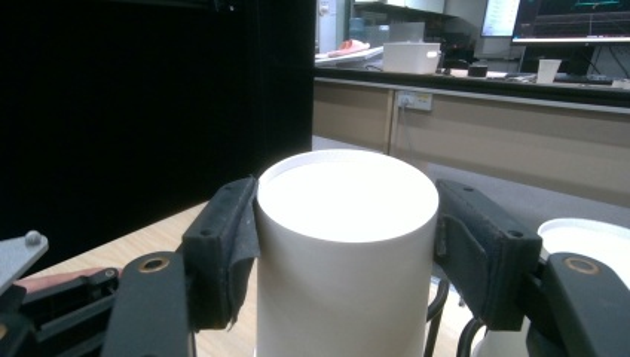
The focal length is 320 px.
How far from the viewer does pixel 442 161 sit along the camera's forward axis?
162.9 centimetres

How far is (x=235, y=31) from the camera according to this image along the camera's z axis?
136.7 cm

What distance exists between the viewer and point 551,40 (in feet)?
4.891

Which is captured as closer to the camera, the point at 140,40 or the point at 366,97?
the point at 140,40

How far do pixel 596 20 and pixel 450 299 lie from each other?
1.658m

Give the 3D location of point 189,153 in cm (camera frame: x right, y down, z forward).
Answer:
(-54.3, -10.6, 140.3)

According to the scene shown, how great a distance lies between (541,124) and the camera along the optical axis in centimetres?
128.7

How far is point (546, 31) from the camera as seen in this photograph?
1496mm

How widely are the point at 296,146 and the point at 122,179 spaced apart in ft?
2.383

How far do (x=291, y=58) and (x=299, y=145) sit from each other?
38.0cm

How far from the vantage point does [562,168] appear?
128.6 cm

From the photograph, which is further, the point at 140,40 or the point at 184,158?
the point at 184,158

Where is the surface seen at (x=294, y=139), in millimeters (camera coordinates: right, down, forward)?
(-90, -182, 1503)

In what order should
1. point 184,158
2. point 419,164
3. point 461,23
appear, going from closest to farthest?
1. point 184,158
2. point 419,164
3. point 461,23

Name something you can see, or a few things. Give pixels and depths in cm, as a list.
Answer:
- white cup (345, 246): 7.5 cm

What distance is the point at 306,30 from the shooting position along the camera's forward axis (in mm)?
1287

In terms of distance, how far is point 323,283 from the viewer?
0.260 feet

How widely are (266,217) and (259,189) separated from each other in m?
0.013
